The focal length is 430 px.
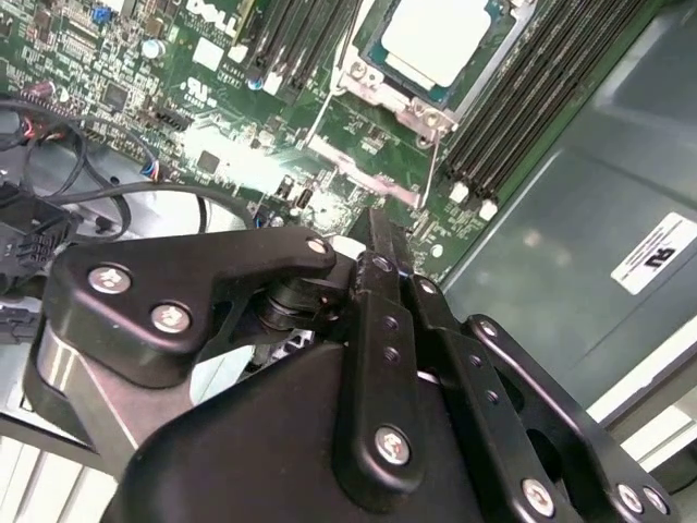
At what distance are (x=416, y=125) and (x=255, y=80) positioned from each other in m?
0.087

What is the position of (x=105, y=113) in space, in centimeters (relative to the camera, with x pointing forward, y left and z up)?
(23.9, 13.5, 8.1)

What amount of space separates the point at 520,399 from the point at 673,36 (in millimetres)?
206

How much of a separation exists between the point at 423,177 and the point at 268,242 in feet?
0.550

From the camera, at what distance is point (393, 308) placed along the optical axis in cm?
9.9

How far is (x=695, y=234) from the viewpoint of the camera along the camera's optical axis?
14.2 centimetres

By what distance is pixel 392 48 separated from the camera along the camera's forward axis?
21.6 cm

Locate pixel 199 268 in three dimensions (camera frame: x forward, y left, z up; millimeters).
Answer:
(84, 29, -2)

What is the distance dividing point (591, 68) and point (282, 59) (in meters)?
0.163

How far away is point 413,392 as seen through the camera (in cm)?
7.6

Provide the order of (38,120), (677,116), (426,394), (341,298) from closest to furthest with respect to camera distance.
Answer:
(426,394) < (341,298) < (677,116) < (38,120)

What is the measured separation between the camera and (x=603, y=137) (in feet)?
0.688

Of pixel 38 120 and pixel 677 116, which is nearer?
pixel 677 116

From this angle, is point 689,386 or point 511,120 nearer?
point 689,386

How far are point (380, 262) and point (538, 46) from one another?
0.171 m

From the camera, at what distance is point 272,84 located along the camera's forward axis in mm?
214

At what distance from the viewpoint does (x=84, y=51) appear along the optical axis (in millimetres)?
225

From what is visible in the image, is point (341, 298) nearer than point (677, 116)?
Yes

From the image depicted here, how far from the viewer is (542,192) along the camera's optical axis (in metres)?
0.234

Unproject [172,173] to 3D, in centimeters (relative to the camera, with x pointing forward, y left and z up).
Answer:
(25.5, 10.3, 5.1)

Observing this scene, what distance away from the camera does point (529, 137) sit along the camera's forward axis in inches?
9.49

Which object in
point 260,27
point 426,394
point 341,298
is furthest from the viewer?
point 260,27

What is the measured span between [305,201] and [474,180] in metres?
0.098
